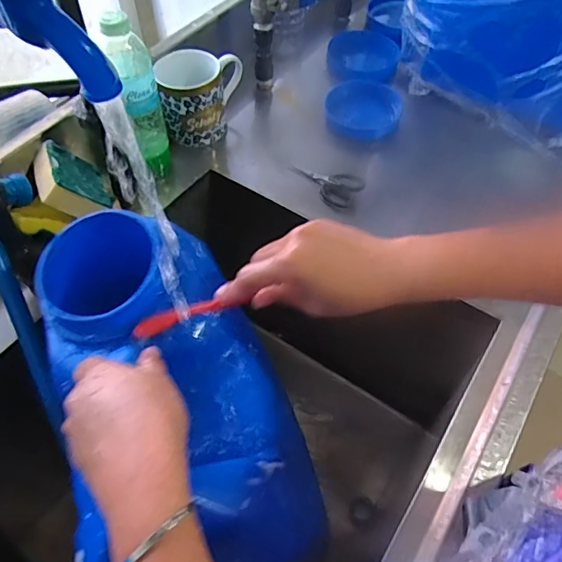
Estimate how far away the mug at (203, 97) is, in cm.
70.0
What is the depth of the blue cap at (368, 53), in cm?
84.0
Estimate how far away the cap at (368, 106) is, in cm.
76.4
